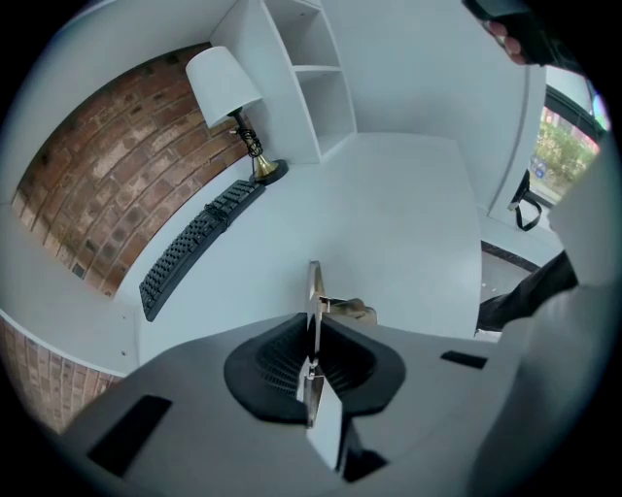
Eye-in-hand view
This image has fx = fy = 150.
Depth to point x=237, y=271, please. Point x=237, y=271 sits about 230 millimeters away.
From the camera, how far is point x=325, y=327? About 88 millimeters from the camera.
point x=399, y=298 vs point x=280, y=185, which is further away Point x=280, y=185 is farther.
Which is the more distant of point x=289, y=260 and point x=442, y=295? Probably point x=289, y=260.
If I drew a straight line from point x=280, y=185 to point x=399, y=298, how long would it be? That's roughly 359 millimeters.
